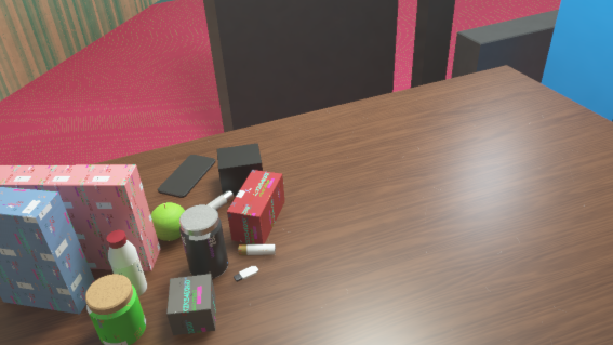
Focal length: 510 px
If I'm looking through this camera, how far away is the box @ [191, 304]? Maybe 29.9 inches.
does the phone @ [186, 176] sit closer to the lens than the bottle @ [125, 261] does no
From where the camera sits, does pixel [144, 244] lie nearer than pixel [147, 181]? yes
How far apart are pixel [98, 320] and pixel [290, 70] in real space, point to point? That's roughly 70.1 inches.
